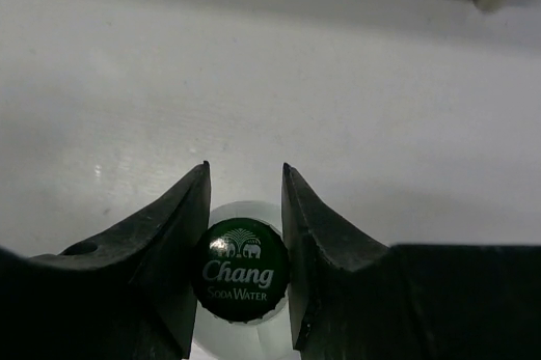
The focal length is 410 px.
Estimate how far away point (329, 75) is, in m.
0.361
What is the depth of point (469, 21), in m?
0.372
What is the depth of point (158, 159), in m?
0.343
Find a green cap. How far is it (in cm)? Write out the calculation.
Position in the image: (241, 269)
Opposite edges: (240, 218), (240, 321)
Span in the image = 321 - 218 = 103 px
Real span: about 2.5 cm
Depth = focal length * real span / span in the image = 410 * 2.5 / 103 = 10.0 cm
